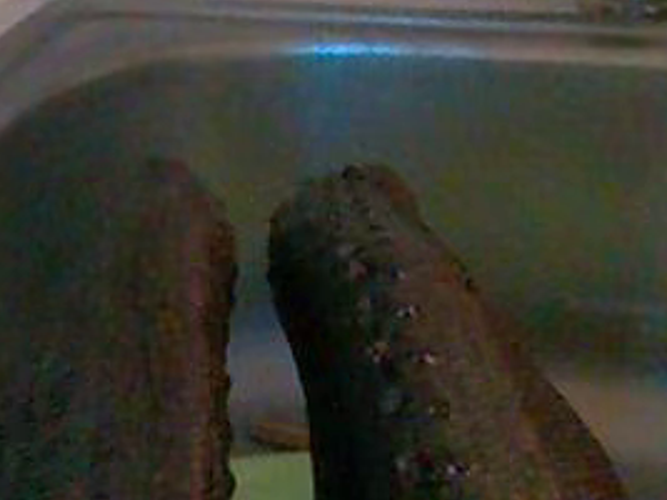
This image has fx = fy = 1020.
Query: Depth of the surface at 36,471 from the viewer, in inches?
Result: 2.4
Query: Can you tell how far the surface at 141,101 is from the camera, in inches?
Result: 15.4
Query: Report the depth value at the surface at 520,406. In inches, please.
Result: 2.7
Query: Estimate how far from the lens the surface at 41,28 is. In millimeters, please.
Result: 412
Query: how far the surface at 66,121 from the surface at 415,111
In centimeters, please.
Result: 14.6
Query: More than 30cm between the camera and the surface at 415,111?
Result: Yes.
